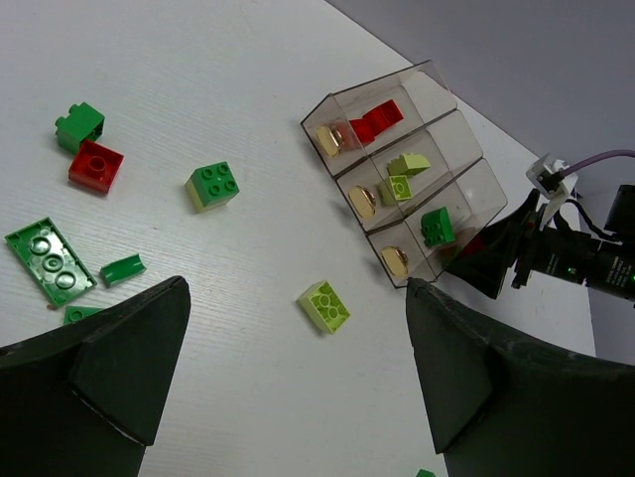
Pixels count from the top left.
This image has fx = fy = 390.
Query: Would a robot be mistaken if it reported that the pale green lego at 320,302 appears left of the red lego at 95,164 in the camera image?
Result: Yes.
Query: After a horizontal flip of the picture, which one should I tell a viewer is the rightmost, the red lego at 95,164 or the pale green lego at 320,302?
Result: The red lego.
